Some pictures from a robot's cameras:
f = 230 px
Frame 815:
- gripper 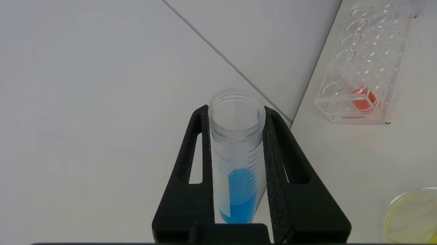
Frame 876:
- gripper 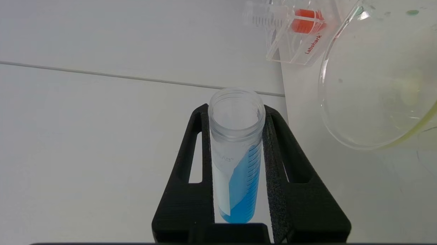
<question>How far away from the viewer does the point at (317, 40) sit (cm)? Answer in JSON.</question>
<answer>{"value_cm": 31.7}</answer>
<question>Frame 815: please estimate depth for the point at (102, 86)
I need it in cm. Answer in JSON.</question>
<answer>{"value_cm": 30.1}</answer>
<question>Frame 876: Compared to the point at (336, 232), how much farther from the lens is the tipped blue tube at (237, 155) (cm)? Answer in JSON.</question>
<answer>{"value_cm": 6.3}</answer>
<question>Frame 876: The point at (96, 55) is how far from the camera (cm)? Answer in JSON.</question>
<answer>{"value_cm": 40.9}</answer>
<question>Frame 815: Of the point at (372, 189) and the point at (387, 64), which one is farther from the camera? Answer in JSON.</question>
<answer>{"value": "point at (387, 64)"}</answer>
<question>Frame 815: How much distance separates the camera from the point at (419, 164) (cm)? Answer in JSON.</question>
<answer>{"value_cm": 30.1}</answer>
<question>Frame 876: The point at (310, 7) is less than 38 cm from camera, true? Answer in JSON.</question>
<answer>{"value": true}</answer>
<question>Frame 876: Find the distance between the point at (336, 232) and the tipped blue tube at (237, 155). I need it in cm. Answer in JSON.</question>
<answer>{"value_cm": 6.7}</answer>
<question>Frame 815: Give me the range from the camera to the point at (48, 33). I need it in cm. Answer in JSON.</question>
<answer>{"value_cm": 26.7}</answer>
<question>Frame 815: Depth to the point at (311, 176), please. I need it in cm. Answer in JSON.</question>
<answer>{"value_cm": 7.9}</answer>
